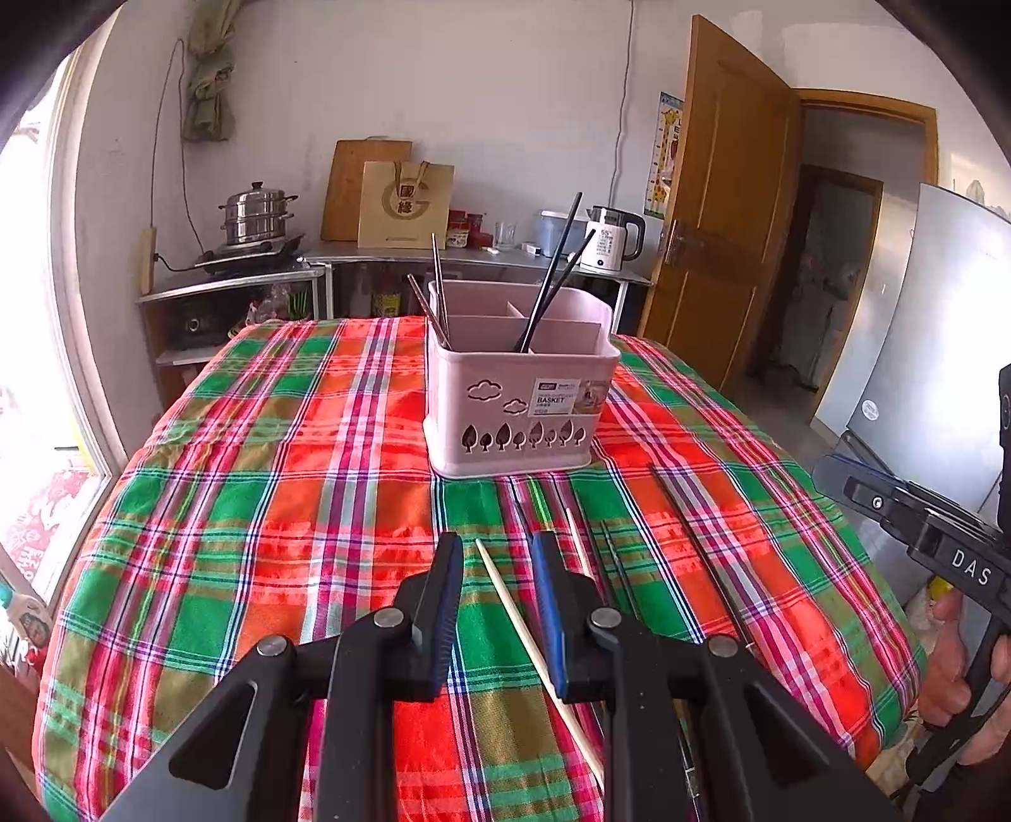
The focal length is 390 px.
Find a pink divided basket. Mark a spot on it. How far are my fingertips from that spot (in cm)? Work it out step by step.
Where the fingertips would meet: at (500, 543), depth ≈ 13.1 cm
Pink divided basket: at (503, 412), depth ≈ 29.9 cm
Forward = object depth − fingertip depth = 29.9 − 13.1 = 16.8 cm
Right of the fingertips ≈ 0.3 cm
Down from the fingertips ≈ -5.8 cm
Total distance = √(forward² + right² + down²) = √(16.8² + 0.3² + (-5.8)²) = 17.8 cm
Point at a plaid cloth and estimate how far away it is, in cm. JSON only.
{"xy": [278, 503], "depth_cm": 25.8}
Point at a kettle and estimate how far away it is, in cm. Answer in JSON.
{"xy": [605, 252], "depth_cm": 117.9}
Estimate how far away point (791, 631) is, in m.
0.213
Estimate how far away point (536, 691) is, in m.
0.183
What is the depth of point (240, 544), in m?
0.221
